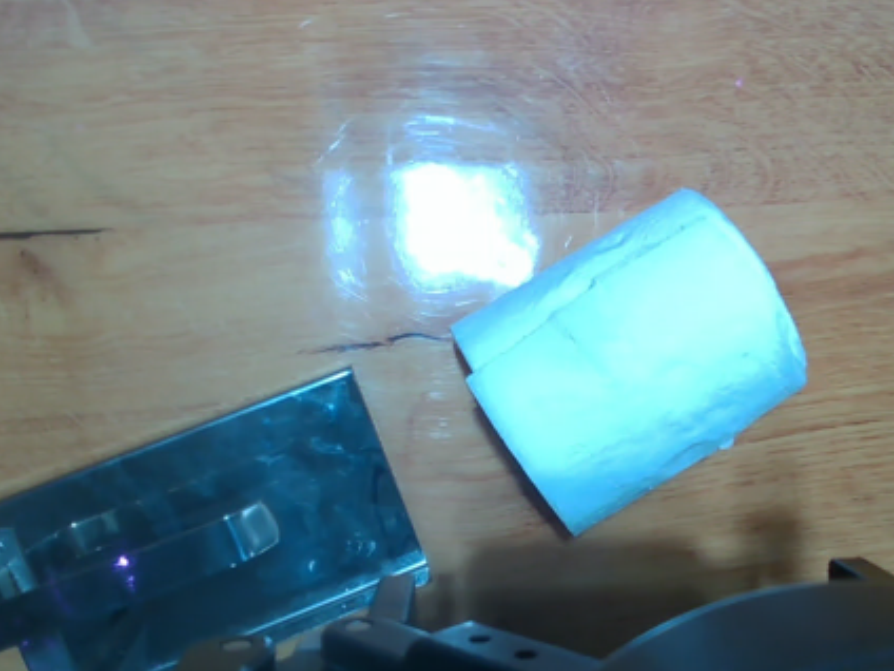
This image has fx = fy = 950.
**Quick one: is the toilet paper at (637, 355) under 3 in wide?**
no

